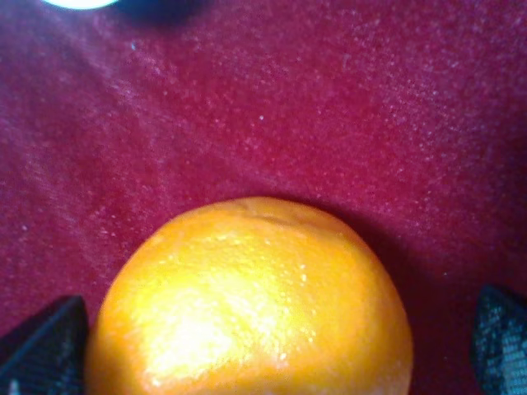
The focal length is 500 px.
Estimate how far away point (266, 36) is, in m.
0.124
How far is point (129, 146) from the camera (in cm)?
13.4
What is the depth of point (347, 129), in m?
0.132
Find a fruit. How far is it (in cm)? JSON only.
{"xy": [251, 304], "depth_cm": 9.5}
